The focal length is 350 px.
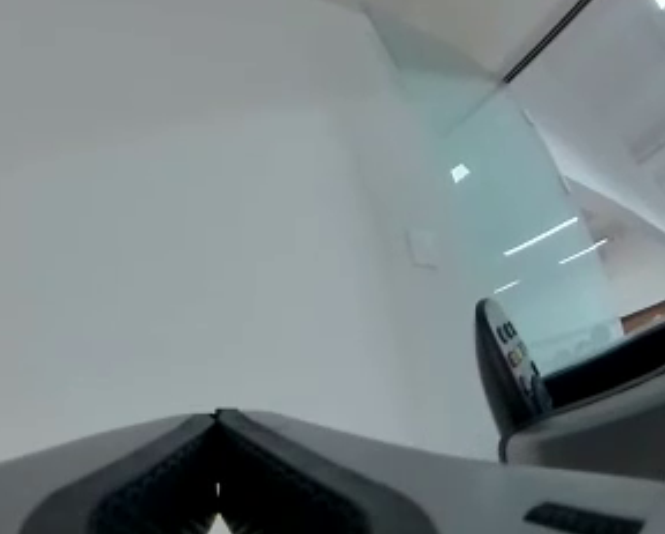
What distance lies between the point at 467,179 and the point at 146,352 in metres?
0.963

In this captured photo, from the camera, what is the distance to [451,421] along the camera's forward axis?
727 mm

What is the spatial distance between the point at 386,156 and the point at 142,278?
2.264 feet

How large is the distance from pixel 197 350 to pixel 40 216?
0.335 m

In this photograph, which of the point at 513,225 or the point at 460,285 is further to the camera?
the point at 513,225

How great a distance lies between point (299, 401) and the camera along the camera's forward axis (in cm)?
55.9

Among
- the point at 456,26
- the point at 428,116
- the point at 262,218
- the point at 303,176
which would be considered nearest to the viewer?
the point at 262,218

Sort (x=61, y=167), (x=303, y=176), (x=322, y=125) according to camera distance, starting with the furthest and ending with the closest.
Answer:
(x=322, y=125) > (x=303, y=176) > (x=61, y=167)

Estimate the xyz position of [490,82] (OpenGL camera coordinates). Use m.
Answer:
(0.721, 0.764, -1.435)

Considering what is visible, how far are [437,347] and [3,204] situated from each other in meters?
0.872

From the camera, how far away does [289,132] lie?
0.765 metres

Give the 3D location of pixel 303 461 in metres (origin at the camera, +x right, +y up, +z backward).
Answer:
(-0.004, -0.040, -0.069)

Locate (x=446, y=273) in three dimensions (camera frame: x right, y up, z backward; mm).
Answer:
(273, -17, -869)

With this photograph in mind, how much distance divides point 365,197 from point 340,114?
10.01 inches

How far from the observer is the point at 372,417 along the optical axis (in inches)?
24.70

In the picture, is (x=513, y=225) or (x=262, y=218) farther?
(x=513, y=225)

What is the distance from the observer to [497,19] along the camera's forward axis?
5.024 ft

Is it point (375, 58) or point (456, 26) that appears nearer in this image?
point (375, 58)

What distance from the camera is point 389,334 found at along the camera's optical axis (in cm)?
71.0

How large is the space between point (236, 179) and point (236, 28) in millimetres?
536

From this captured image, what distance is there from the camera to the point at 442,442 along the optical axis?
0.697 meters

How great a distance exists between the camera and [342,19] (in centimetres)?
115.9

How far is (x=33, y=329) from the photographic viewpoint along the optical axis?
362 mm
